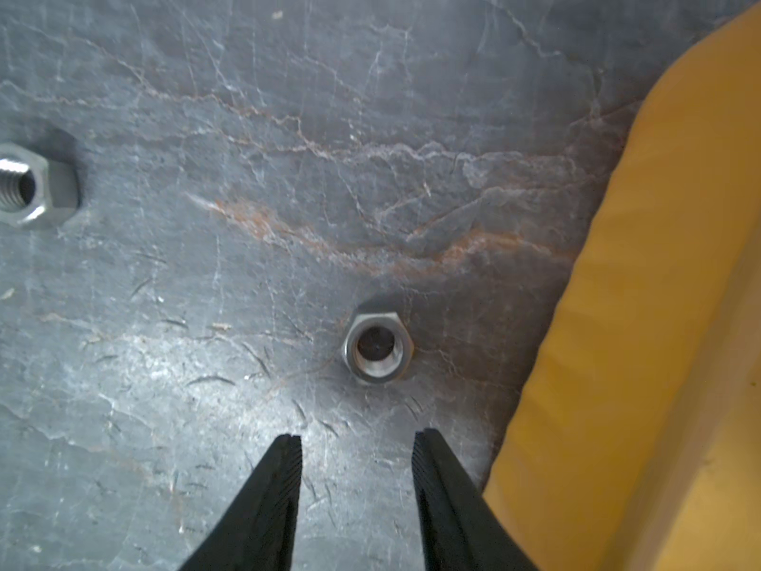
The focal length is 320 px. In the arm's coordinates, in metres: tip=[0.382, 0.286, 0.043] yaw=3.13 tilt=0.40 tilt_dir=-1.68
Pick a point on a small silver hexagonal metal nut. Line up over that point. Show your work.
Small silver hexagonal metal nut: pixel (379, 348)
Spot straight below the gripper: (357, 413)
Offset right in the image ≈ 0.008 m
Offset up in the image ≈ 0.025 m
Image right, in the arm's axes = (cos(yaw), sin(yaw)) = (cos(3.13), sin(3.13)) = (-1.000, 0.012)
Image up, in the arm's axes = (-sin(yaw), cos(yaw)) = (-0.012, -1.000)
Move = offset right × image right + offset up × image up = 0.008 × (-1.000, 0.012) + 0.025 × (-0.012, -1.000) = (-0.008, -0.025) m
New position = tip + move = (0.382, 0.286) + (-0.008, -0.025) = (0.374, 0.261) m
Distance to move = √((-0.008)² + (-0.025)²) = 0.026 m
Lined up before moving (within 0.02 m)? 0.026 ≥ 0.02, so no
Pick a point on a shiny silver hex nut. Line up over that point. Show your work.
Shiny silver hex nut: pixel (24, 187)
Spot straight below the gripper: (357, 413)
Offset right in the image ≈ -0.118 m
Offset up in the image ≈ 0.079 m
Image right, in the arm's axes = (cos(yaw), sin(yaw)) = (cos(3.13), sin(3.13)) = (-1.000, 0.012)
Image up, in the arm's axes = (-sin(yaw), cos(yaw)) = (-0.012, -1.000)
Move = offset right × image right + offset up × image up = -0.118 × (-1.000, 0.012) + 0.079 × (-0.012, -1.000) = (0.117, -0.080) m
New position = tip + move = (0.382, 0.286) + (0.117, -0.080) = (0.499, 0.206) m
Distance to move = √(0.117² + (-0.080)²) = 0.142 m
Lined up before moving (within 0.02 m)? 0.142 ≥ 0.02, so no
